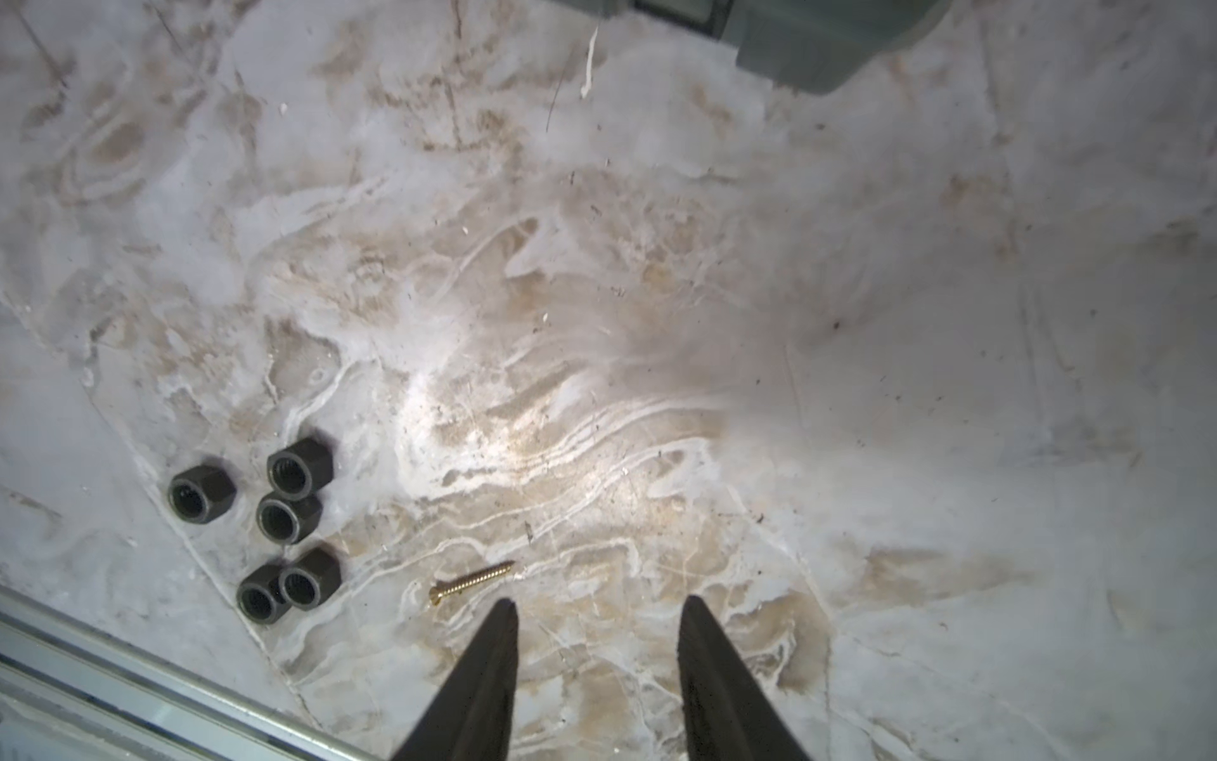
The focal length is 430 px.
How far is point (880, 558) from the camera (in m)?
0.157
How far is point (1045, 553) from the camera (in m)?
0.148
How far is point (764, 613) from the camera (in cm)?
16.8
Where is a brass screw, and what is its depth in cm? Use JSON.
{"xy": [445, 588], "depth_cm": 18.4}
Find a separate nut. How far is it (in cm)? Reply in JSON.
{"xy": [200, 487], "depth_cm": 18.0}
